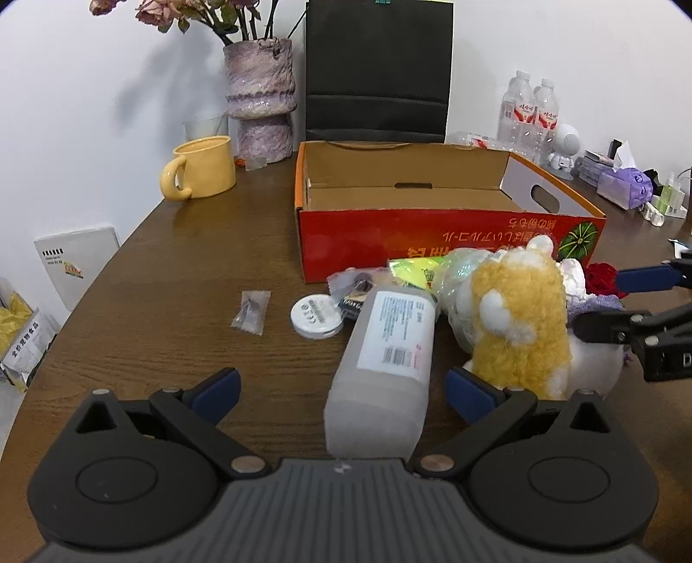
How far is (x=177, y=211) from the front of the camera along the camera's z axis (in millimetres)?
413

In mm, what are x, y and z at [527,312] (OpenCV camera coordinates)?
(84, 10, 130)

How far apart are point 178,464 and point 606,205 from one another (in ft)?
2.562

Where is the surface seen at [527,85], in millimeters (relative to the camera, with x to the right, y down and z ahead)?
(401, -445, 517)

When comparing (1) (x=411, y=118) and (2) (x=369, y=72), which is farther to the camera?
(1) (x=411, y=118)

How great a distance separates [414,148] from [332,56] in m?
0.227

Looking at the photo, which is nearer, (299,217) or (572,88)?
(299,217)

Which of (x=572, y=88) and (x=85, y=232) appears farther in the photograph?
(x=85, y=232)

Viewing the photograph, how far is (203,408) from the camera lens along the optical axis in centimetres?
10.1

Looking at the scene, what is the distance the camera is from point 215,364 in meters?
0.211

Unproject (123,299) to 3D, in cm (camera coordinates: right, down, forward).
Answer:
(-21.6, 0.9, 26.5)

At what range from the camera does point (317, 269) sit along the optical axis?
27.0cm

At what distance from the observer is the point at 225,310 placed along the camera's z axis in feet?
0.837

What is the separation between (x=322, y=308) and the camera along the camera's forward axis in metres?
0.244

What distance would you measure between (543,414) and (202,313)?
9.82 inches

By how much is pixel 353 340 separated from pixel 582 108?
0.874 metres

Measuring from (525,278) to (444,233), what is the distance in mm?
130

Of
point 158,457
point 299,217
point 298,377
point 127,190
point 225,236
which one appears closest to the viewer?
point 158,457

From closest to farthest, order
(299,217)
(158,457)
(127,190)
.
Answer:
(158,457)
(299,217)
(127,190)

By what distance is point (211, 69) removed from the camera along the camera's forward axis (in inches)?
20.64

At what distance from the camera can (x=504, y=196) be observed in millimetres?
458

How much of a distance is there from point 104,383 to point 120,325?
0.066m

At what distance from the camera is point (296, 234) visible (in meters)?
0.350
